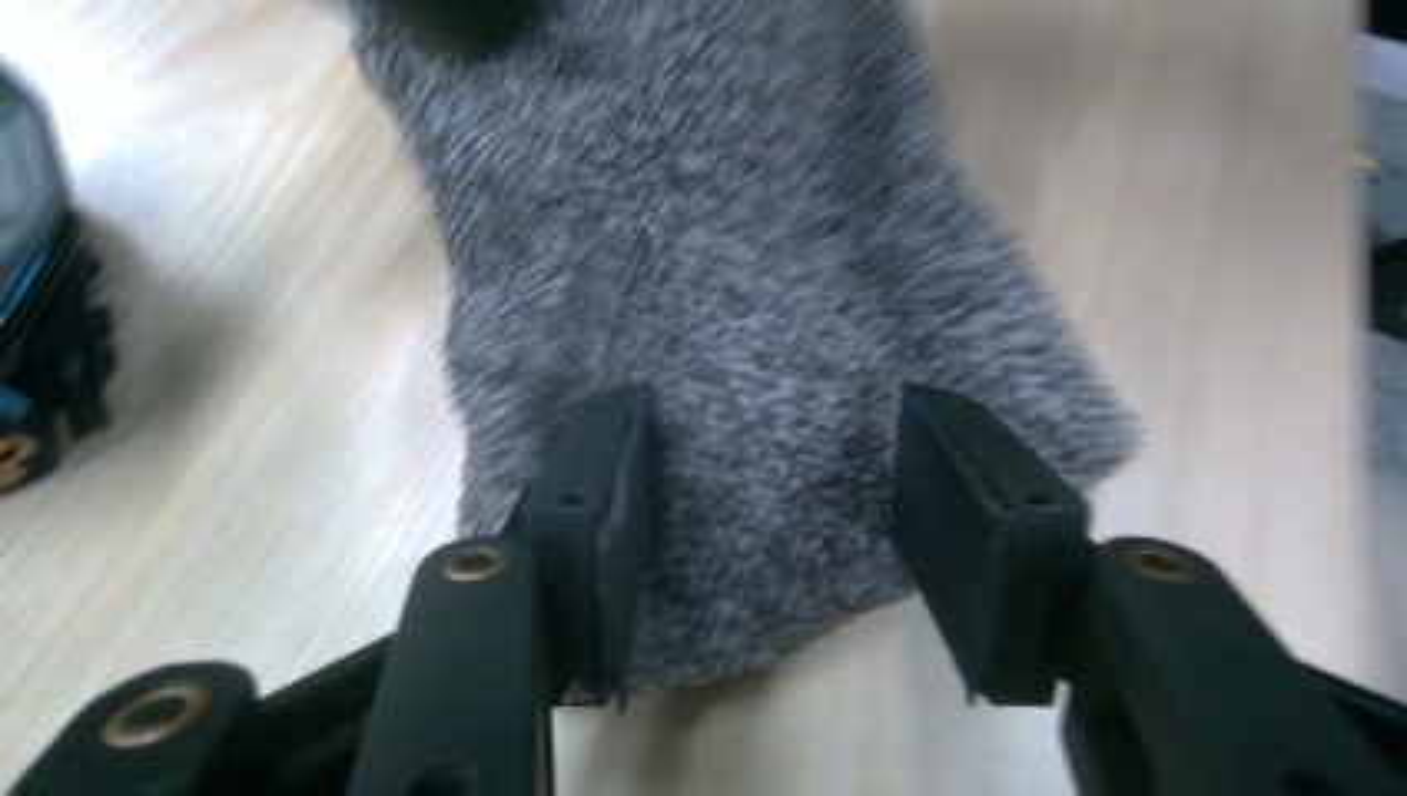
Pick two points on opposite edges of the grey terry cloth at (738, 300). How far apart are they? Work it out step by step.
True span ≈ 9.7 cm
Opposite edges: (449, 364), (1007, 242)
Span in the image = √((1007 − 449)² + (364 − 242)²) = 571 px
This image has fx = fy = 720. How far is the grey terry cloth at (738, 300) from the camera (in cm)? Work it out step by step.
Distance = focal length × true span ÷ span in the image = 720 × 9.7 ÷ 571 = 12.2 cm
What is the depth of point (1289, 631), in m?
0.125
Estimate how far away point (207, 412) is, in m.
0.125
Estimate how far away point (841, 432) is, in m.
0.105
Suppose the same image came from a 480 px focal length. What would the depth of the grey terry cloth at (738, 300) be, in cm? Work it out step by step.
Distance = focal length × true span ÷ span in the image = 480 × 9.7 ÷ 571 = 8.2 cm
